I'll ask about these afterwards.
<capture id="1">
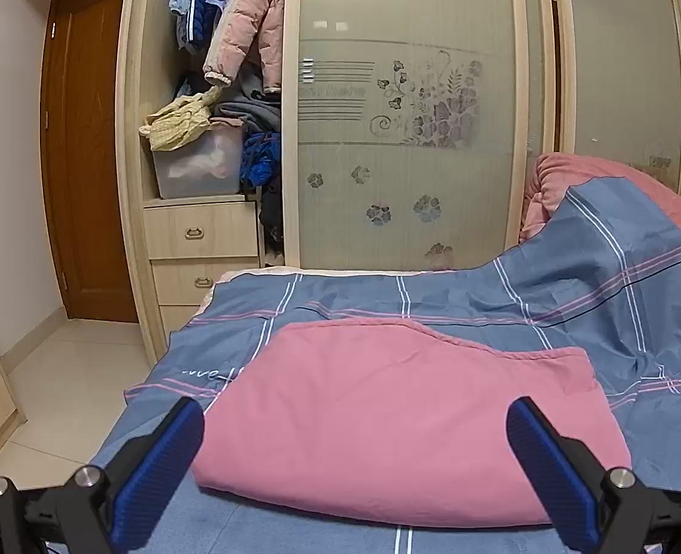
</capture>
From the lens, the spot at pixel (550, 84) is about one hundred six centimetres away.
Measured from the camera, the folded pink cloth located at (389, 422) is thirty-eight centimetres away.
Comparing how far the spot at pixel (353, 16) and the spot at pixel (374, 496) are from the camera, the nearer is the spot at pixel (374, 496).
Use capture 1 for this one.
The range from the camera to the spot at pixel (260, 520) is thirty-three centimetres.
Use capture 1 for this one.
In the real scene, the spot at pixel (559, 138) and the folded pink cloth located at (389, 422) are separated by one hundred twenty-six centimetres, point to point.
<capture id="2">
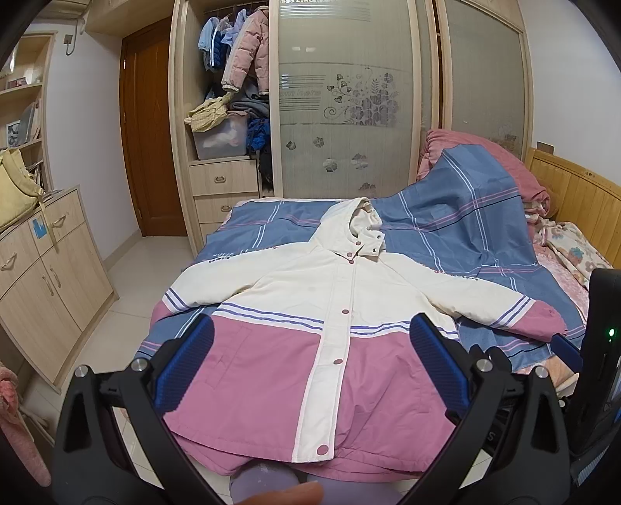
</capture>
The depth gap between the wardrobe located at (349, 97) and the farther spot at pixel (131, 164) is fifty-three centimetres.
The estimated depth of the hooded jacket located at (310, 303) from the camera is fifty-two centimetres.
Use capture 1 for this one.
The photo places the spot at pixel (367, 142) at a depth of one hundred eleven centimetres.
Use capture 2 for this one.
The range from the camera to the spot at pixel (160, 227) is one hundred eighty-eight centimetres.
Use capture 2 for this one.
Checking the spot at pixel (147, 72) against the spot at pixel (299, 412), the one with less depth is the spot at pixel (299, 412).
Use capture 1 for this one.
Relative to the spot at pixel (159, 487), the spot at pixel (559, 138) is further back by one hundred six centimetres.
